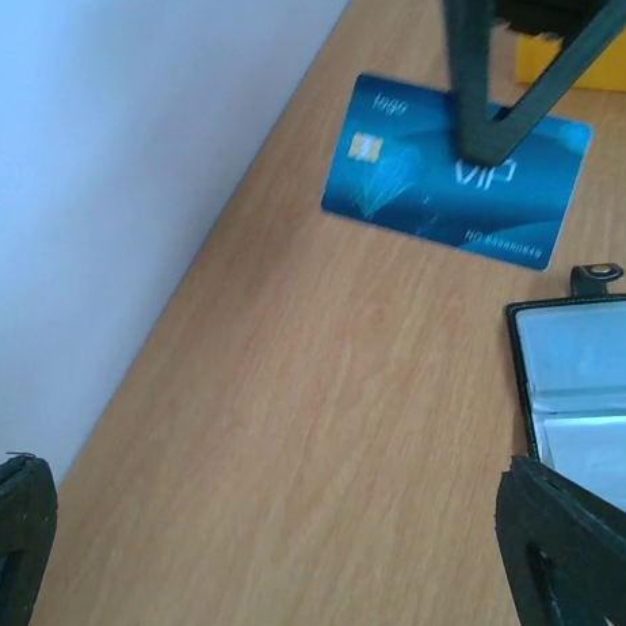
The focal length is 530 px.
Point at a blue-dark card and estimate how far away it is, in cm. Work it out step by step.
Pixel: (399, 176)
Endpoints: (340, 137), (569, 199)
Size in the image = √((569 − 340)² + (199 − 137)²) = 237 px
Actual size ≈ 8.2 cm
Distance from the camera = focal length × actual size ÷ size in the image = 530 × 8.2 ÷ 237 = 18.3 cm
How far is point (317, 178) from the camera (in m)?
0.485
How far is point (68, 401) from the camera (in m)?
0.383
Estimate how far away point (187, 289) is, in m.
0.460
